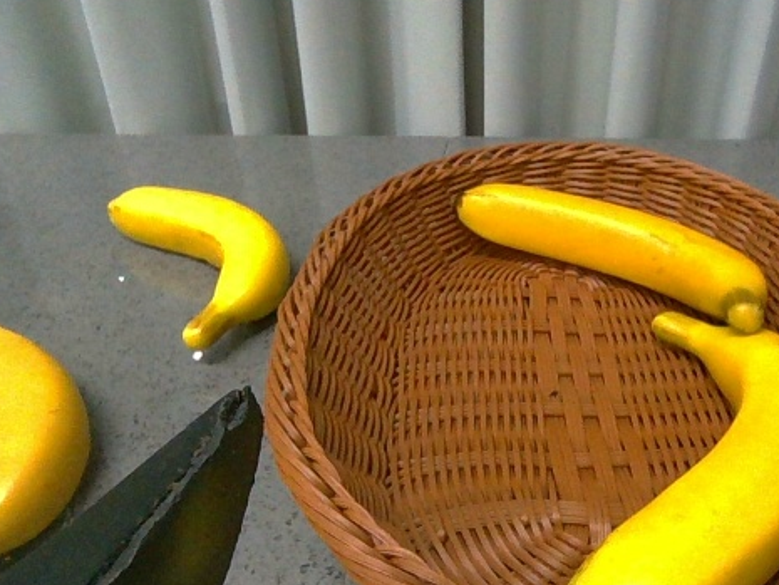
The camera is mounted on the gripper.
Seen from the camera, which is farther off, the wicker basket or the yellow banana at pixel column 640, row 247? yellow banana
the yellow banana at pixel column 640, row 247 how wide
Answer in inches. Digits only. 1.5
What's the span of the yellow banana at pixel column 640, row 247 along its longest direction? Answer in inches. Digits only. 7.1
